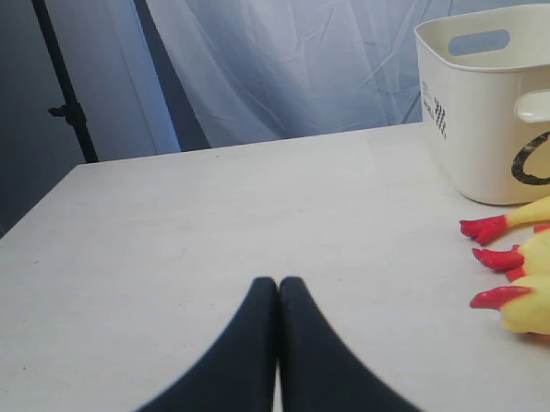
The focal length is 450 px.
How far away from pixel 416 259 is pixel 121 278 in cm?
28.9

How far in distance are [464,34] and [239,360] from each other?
0.610 metres

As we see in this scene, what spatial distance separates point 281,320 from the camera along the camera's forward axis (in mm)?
96

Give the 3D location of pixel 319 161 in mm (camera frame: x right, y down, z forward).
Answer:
(60, -60, 610)

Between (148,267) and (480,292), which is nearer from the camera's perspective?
(480,292)

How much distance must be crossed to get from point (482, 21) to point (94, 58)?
827mm

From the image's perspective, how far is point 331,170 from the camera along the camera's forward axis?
584 mm

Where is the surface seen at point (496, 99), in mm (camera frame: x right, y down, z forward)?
(190, -92, 391)

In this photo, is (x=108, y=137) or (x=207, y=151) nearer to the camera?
(x=207, y=151)

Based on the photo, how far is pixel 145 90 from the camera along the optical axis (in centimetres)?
104.4

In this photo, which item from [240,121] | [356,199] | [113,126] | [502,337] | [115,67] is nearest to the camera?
[502,337]

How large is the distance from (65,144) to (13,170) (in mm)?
198

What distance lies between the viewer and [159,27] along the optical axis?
880 mm

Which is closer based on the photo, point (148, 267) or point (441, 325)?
point (441, 325)

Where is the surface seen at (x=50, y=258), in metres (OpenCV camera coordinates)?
(-0.254, 0.059, 0.520)

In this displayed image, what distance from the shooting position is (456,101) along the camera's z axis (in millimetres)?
432

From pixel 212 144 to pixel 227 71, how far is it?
0.188 meters

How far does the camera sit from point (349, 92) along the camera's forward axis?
81.6 cm

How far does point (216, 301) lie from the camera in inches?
16.24

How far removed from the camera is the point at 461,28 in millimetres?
576

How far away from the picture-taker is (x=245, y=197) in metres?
0.563

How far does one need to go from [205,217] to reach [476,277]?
0.298 meters

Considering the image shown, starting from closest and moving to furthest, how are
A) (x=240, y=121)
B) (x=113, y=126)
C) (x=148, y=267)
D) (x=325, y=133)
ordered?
(x=148, y=267), (x=325, y=133), (x=240, y=121), (x=113, y=126)
